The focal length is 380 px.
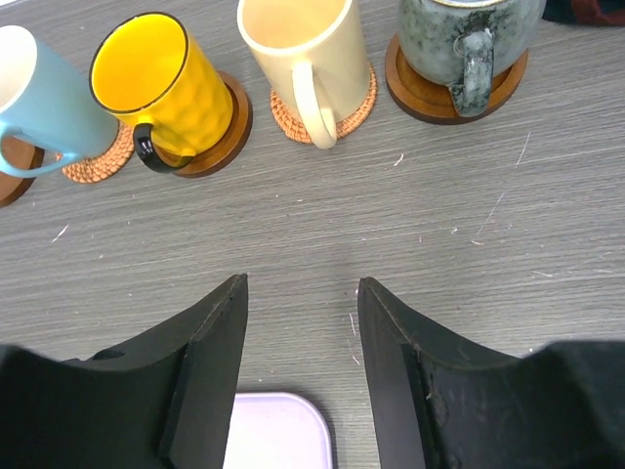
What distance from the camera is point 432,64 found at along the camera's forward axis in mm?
267

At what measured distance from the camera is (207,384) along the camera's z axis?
0.09 m

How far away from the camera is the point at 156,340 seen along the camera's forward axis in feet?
0.28

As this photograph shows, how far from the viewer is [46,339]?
0.36 meters

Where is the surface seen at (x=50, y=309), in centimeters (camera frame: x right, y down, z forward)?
(-25.1, 6.9, 37.1)

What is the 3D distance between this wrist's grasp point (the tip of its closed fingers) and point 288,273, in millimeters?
167

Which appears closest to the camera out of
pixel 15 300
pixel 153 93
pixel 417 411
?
pixel 417 411

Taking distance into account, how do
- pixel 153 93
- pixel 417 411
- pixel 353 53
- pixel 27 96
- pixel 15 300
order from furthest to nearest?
pixel 15 300, pixel 153 93, pixel 27 96, pixel 353 53, pixel 417 411

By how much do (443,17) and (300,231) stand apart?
180mm

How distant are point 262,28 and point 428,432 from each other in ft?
0.93

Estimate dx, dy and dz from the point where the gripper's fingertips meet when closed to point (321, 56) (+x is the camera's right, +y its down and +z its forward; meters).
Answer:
(0.012, -0.137, 0.099)

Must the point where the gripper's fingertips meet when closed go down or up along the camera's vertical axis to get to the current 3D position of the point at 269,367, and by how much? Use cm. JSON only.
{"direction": "down", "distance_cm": 8.4}

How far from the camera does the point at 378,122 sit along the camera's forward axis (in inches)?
12.80

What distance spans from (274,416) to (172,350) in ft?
0.78

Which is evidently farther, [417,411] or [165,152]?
[165,152]

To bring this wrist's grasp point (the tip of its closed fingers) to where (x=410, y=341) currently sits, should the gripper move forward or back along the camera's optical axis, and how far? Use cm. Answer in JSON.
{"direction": "back", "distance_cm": 6.6}

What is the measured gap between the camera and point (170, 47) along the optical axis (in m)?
0.32

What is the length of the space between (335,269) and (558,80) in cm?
22.6

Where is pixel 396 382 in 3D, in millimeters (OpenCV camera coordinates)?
(20, 32, 85)

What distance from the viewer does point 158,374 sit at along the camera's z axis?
6.2 centimetres

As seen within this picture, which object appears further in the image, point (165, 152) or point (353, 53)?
point (165, 152)

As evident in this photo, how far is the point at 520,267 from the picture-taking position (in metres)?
0.27

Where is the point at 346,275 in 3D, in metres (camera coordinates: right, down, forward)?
(0.031, 0.028, 0.303)

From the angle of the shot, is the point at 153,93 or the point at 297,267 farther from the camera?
the point at 153,93

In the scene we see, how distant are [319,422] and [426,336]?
0.22 meters

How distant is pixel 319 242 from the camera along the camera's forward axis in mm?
315
